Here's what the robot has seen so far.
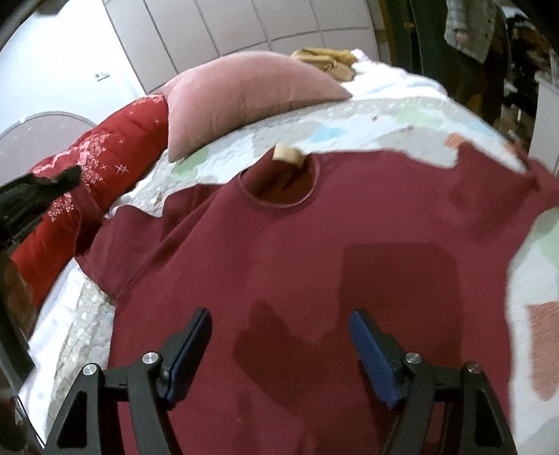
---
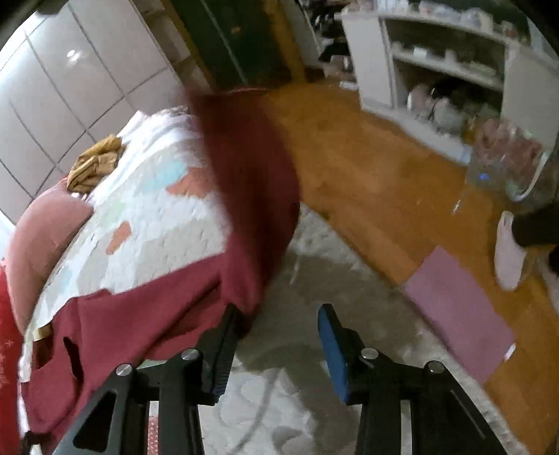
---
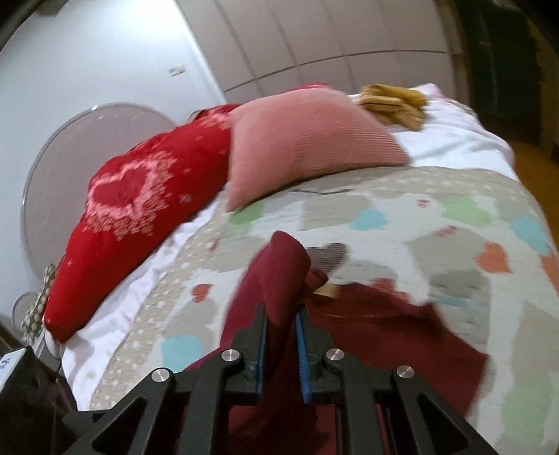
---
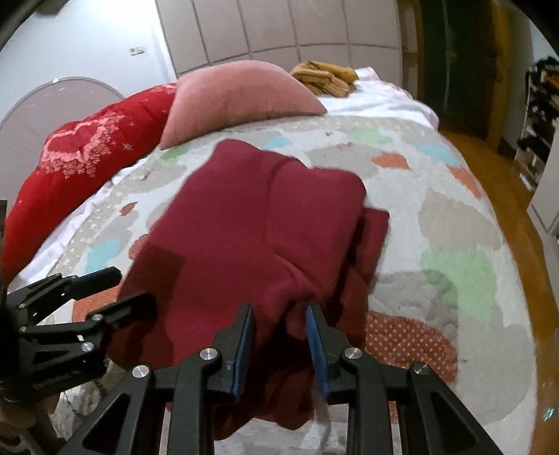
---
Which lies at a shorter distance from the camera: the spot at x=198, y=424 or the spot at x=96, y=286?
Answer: The spot at x=198, y=424 is nearer the lens.
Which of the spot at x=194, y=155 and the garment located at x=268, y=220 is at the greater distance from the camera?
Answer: The more distant is the spot at x=194, y=155.
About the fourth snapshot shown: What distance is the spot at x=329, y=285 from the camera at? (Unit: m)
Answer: Looks like 0.143 meters.
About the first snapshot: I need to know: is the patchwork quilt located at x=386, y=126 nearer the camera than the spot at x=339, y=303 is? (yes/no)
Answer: No
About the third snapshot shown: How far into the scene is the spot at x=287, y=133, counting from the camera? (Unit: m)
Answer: Maybe 0.440 meters.
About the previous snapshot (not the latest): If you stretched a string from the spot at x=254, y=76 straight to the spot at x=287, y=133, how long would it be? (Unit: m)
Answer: About 1.820 meters.
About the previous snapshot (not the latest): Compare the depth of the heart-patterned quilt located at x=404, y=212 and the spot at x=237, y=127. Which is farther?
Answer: Farther: the spot at x=237, y=127
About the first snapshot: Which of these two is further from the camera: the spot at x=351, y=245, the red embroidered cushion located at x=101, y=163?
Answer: the red embroidered cushion located at x=101, y=163
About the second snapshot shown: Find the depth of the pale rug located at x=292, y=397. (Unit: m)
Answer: The depth is 0.110 meters.
